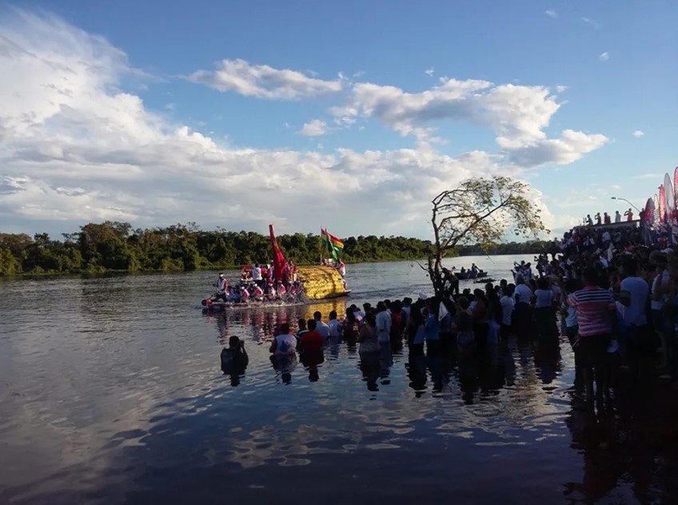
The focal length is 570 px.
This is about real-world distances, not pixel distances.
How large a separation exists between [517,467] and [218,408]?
18.4 feet

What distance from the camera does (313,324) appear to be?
14.4m

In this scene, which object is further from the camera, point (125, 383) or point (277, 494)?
point (125, 383)

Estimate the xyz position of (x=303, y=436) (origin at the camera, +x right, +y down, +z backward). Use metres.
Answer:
(-0.53, 2.74, -8.50)

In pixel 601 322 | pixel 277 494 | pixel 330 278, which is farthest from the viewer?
pixel 330 278

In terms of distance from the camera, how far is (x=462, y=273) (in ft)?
176

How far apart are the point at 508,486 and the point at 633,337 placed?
12.6 feet

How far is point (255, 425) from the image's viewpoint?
923 centimetres

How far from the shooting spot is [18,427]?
33.4 ft

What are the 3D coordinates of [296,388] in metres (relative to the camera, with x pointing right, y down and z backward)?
(-0.86, 2.74, -11.52)

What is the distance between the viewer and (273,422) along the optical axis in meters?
9.34

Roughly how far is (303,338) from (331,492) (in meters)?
8.13

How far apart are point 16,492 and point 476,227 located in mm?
20098

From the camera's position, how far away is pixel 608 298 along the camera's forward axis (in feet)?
25.4

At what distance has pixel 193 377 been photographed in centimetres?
1360

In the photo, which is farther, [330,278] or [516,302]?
[330,278]

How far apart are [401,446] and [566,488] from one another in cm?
229

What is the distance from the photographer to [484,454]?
7297 mm

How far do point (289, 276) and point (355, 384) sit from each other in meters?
25.4

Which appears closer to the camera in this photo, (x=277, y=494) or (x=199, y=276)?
(x=277, y=494)

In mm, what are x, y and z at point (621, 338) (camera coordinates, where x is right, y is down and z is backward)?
(4980, 1522, -10062)

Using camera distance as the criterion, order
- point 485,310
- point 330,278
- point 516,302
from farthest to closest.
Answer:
point 330,278, point 516,302, point 485,310

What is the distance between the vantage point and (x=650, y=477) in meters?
6.19
